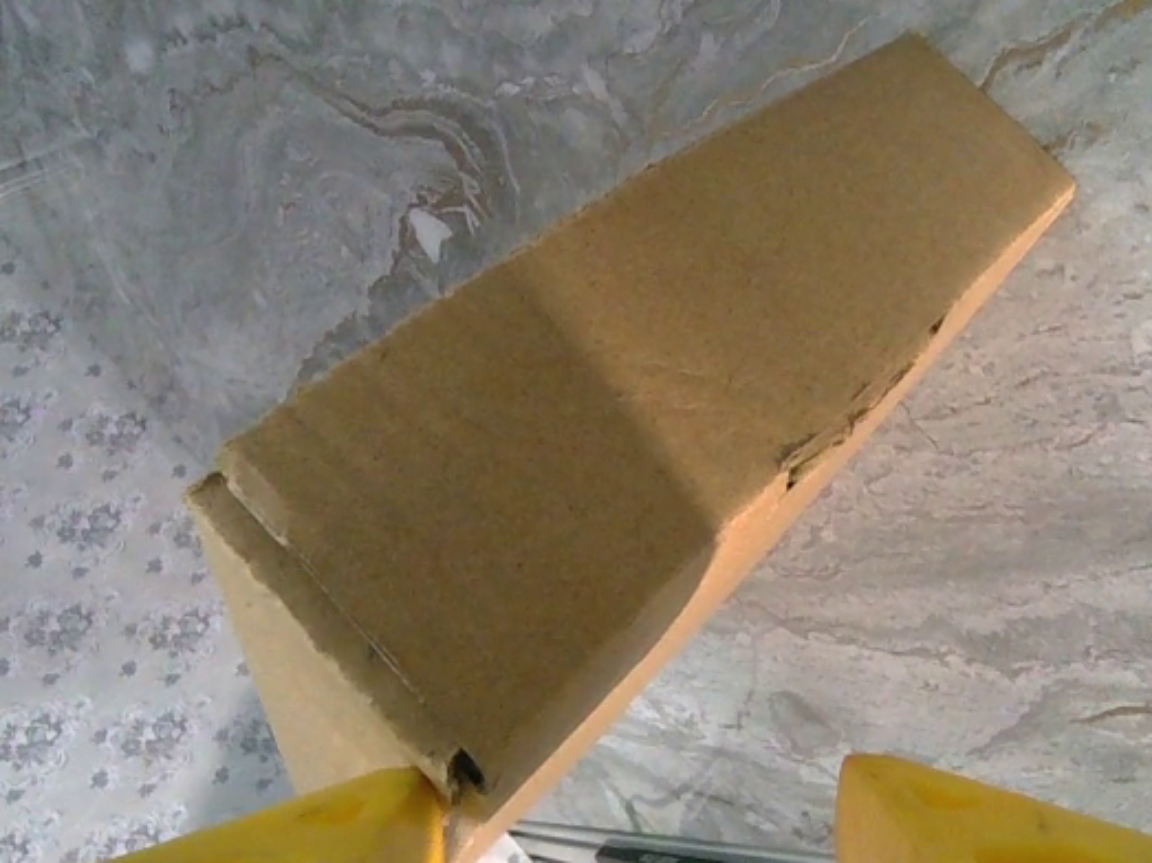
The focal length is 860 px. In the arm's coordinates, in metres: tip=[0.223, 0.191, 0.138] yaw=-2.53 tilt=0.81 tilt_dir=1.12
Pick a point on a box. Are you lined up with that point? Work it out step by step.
Box: pixel (465, 542)
Where the gripper would land if it went straight down: (1095, 297)
Error right in the picture ≈ -0.026 m
Error up in the picture ≈ 0.023 m, after correcting for the viewing angle (in raw pixels, the point is below the landing spot)
Picture right, in the arm's axes = (cos(yaw), sin(yaw)) = (cos(-2.53), sin(-2.53)) = (-0.819, -0.574)
Picture up, in the arm's axes = (-sin(yaw), cos(yaw)) = (0.574, -0.819)
Move = error right · picture right + error up · picture up = -0.026 · (-0.819, -0.574) + 0.023 · (0.574, -0.819) = (0.034, -0.004) m
Goal = tip + move = (0.223, 0.191) + (0.034, -0.004) = (0.257, 0.187) m
Length of the move = √(0.034² + (-0.004)²) = 0.034 m
Lined up (within 0.02 m)? 0.034 ≥ 0.02, so no
